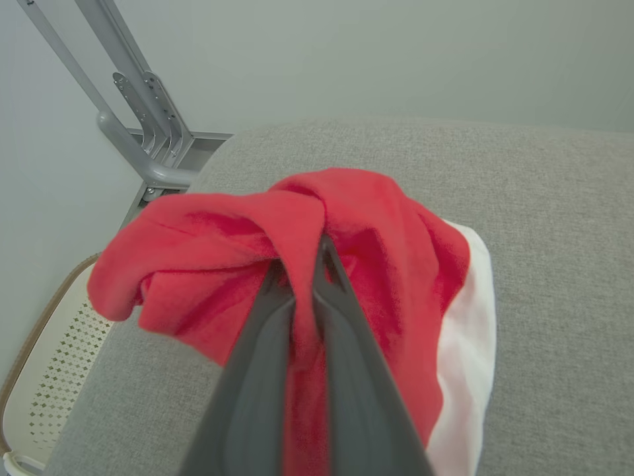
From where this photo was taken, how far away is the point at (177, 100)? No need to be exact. 69 centimeters
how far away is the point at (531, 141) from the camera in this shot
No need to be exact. 28 centimeters
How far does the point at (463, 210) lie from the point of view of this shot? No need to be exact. 23 centimeters
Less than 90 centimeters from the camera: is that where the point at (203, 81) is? yep
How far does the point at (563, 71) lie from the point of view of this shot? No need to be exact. 48 centimeters
